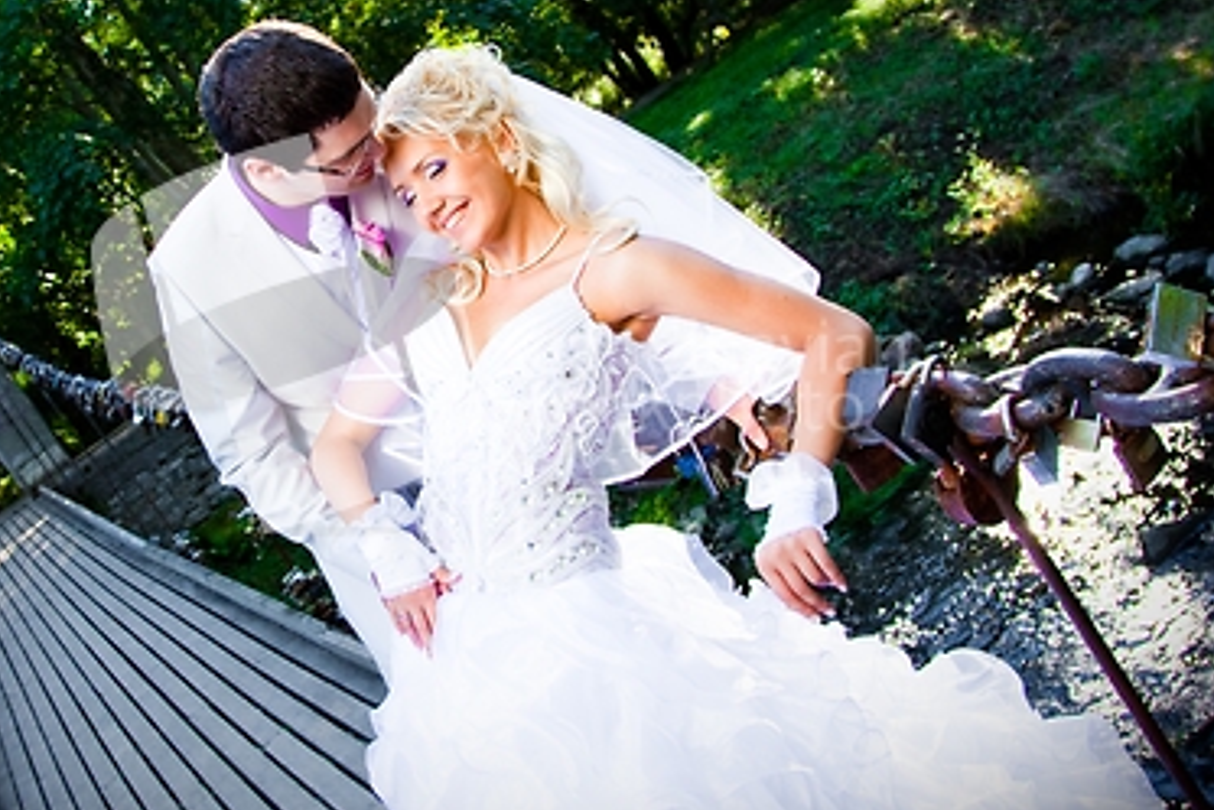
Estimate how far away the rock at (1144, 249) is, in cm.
687.5
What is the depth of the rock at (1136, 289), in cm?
648.2
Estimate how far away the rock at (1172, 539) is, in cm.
403.5
